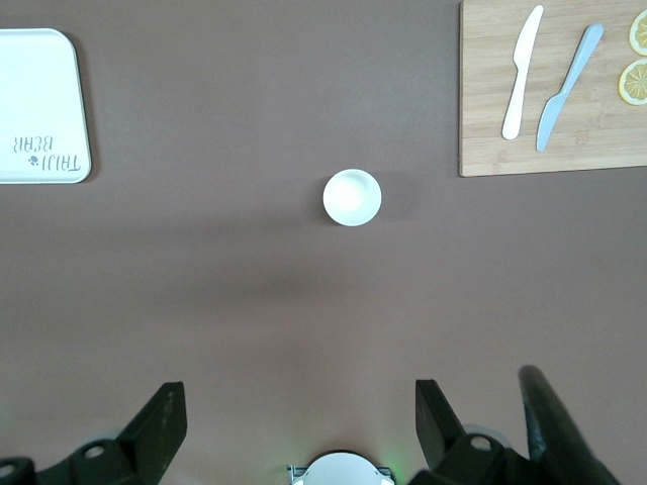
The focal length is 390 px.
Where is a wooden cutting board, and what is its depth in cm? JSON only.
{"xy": [601, 131], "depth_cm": 55.3}
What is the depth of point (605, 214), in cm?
58.6
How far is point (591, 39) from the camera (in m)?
0.525
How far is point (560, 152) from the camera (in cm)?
56.1
